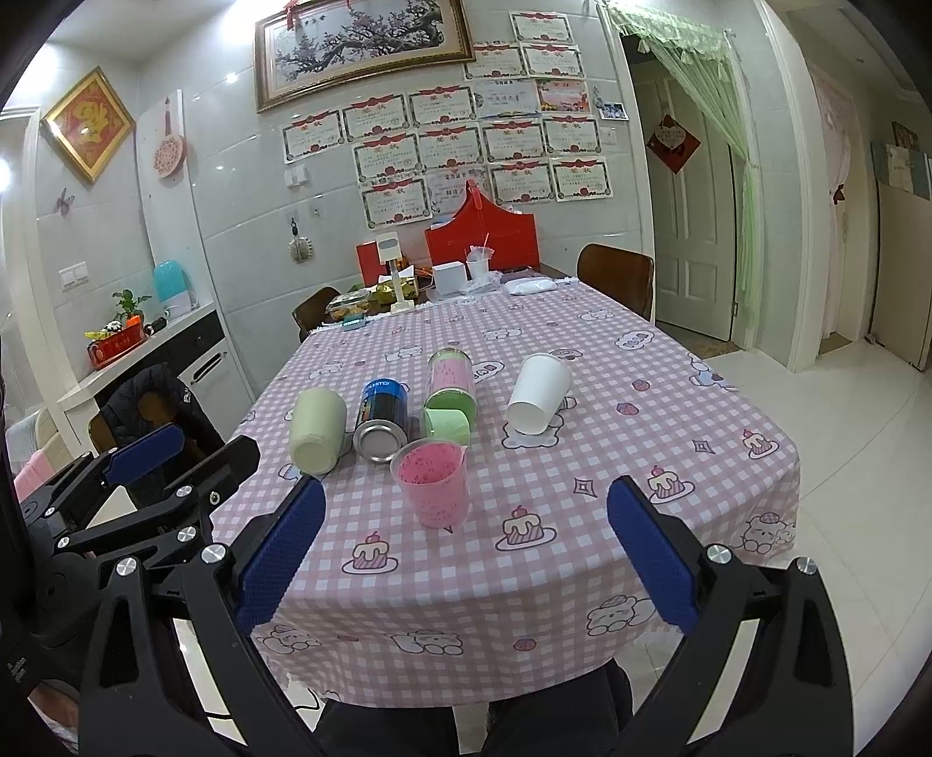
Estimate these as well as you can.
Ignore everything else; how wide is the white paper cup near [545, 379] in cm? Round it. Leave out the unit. 6
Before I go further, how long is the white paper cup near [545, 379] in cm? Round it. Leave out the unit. 11
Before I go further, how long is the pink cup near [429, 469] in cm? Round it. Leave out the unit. 9
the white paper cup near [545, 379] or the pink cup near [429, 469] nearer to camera pink cup
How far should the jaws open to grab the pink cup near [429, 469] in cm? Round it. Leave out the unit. 6
